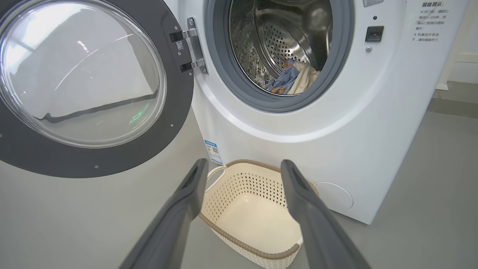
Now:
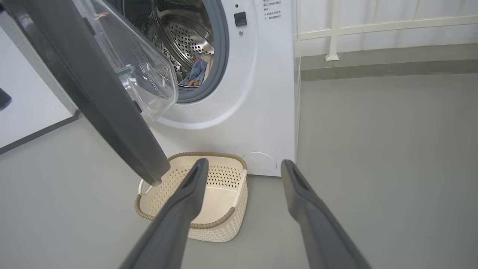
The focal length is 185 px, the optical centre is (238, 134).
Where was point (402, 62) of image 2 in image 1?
out of view
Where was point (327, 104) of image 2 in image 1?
[425, 143]
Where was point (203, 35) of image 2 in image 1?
[298, 40]
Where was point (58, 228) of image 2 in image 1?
[124, 191]
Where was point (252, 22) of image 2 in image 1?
[389, 40]
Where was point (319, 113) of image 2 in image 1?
[412, 152]
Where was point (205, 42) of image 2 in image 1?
[296, 47]
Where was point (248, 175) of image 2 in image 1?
hidden
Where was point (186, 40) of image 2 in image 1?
[278, 42]
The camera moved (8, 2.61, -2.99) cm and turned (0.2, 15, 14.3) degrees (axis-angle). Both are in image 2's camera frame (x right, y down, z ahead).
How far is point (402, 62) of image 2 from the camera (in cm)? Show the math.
Same point in image 1: out of view, so can't triangulate
Depth by eye: about 87.2 cm
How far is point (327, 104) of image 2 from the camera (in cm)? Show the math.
Same point in image 1: (425, 143)
Lens distortion: too large to triangulate
Depth by eye: about 83.9 cm
